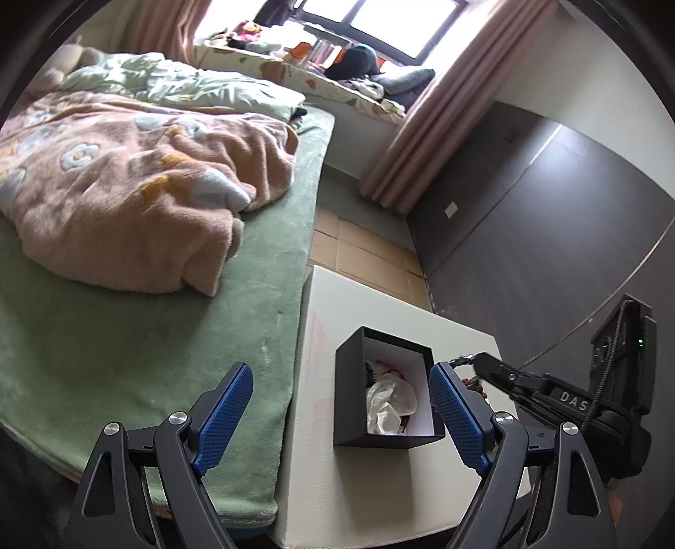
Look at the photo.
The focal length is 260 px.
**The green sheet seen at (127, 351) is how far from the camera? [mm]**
181 mm

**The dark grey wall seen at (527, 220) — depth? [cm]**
84.9 cm

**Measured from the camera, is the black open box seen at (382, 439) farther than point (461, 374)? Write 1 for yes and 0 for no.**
0

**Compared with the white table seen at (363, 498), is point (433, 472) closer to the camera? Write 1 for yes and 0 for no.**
0

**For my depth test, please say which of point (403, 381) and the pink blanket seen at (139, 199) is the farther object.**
point (403, 381)

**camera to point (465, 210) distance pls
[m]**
1.272 m

